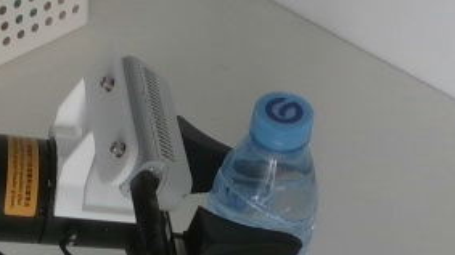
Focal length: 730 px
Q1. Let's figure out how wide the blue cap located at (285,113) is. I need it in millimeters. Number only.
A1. 31

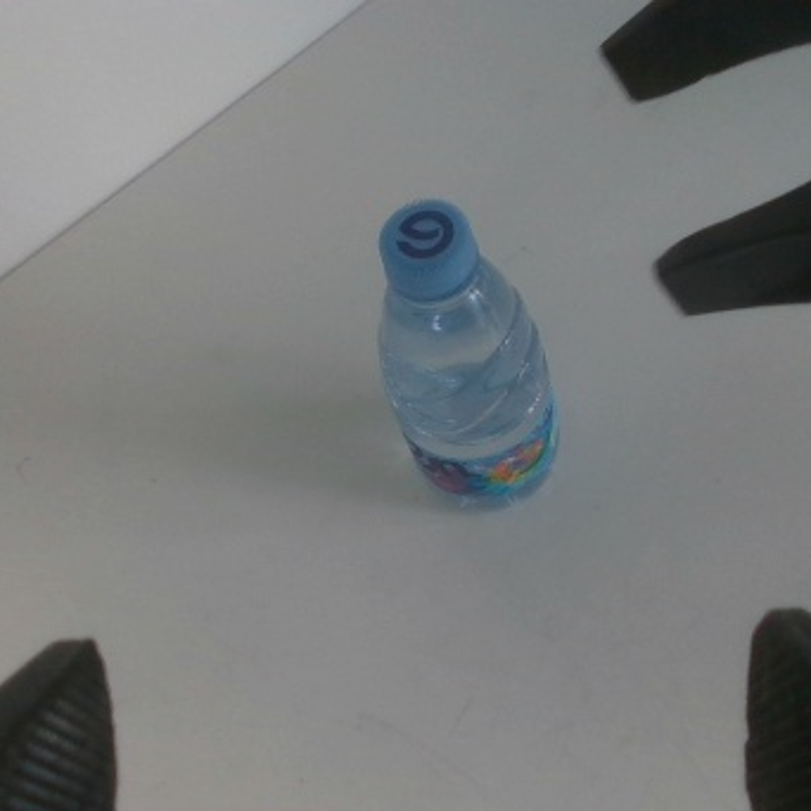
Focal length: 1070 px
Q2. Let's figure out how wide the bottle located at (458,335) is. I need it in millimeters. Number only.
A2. 59

